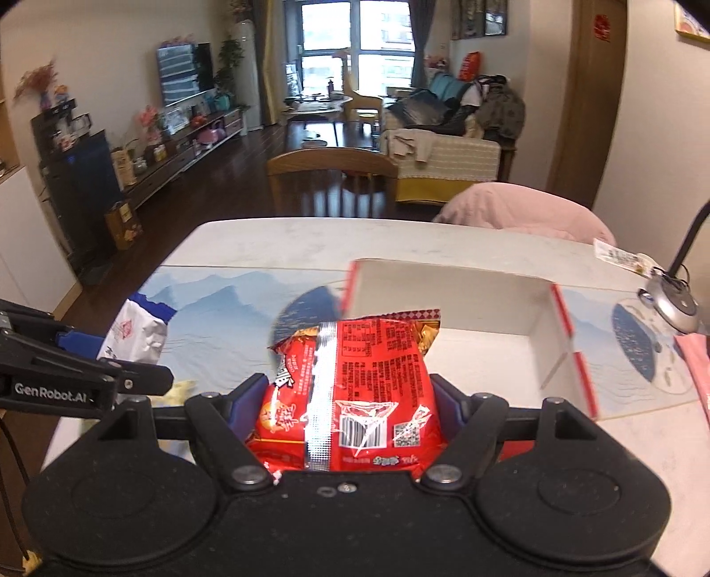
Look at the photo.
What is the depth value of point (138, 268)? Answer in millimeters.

Looks like 1850mm.

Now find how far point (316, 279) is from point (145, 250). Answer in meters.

Roughly 2.021m.

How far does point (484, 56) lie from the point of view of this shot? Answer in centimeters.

Somewhere near 210.4cm.

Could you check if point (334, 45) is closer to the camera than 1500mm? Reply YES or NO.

NO.

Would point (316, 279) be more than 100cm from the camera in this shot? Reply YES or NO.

NO.

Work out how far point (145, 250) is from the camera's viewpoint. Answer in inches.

Maybe 79.0in.

